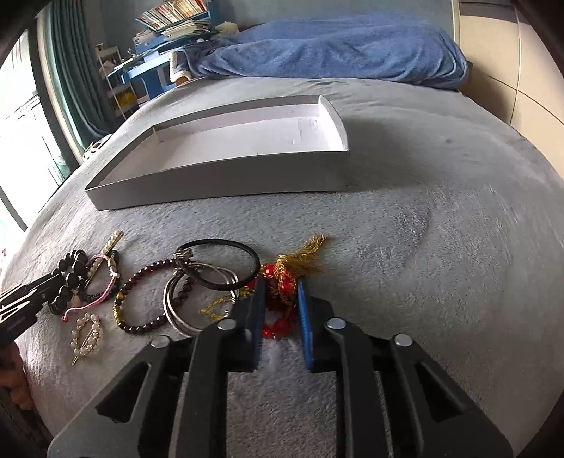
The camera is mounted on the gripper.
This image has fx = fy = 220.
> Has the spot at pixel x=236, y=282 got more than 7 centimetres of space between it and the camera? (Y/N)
Y.
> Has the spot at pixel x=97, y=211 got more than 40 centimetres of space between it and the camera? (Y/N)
N.
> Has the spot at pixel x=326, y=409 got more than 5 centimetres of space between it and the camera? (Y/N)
Y.
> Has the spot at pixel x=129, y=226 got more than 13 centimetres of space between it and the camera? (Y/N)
Y.
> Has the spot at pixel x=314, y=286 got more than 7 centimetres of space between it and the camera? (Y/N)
Y.
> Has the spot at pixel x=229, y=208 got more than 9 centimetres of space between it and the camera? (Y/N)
Y.
